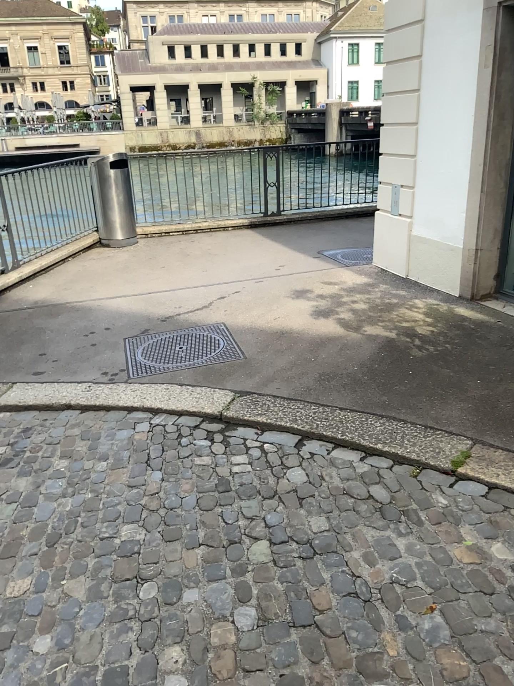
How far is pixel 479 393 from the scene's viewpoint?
331 centimetres

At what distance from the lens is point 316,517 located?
243cm

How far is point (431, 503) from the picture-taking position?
8.03ft

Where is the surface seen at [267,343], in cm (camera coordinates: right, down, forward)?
(9, 6, 427)

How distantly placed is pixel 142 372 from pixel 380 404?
1.67 m

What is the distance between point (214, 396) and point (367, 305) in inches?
76.5

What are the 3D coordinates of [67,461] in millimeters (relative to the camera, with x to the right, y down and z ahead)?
(-997, 661, 3020)

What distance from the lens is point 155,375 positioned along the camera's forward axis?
12.9 ft

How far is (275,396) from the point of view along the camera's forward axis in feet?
11.4

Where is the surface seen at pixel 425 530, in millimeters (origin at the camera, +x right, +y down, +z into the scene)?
(677, 778, 2283)

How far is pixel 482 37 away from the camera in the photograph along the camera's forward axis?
4.17m

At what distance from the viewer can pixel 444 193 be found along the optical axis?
4879 millimetres

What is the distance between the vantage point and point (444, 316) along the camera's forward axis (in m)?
4.54

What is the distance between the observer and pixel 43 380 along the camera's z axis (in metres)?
3.96

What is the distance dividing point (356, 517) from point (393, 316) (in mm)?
2504

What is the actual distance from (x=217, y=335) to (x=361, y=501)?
7.38 feet

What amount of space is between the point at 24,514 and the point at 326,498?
136 centimetres

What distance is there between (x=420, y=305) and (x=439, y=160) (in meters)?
1.28
